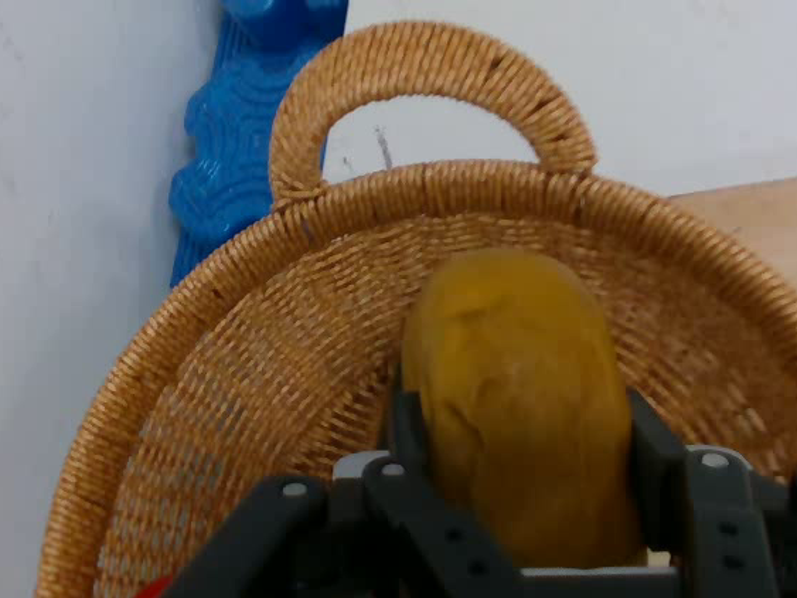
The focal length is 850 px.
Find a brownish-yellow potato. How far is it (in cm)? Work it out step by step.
Pixel: (507, 346)
Opposite edges: (427, 423), (626, 397)
Size in the image = sqrt((626 - 427)^2 + (423 - 397)^2) = 201 px
Physical size ≈ 4.0 cm
Depth = focal length * physical size / size in the image = 850 * 4.0 / 201 = 16.9 cm
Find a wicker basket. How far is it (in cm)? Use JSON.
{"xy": [255, 376], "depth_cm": 33.2}
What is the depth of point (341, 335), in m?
0.336
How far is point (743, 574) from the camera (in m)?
0.107
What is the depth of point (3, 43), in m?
0.425
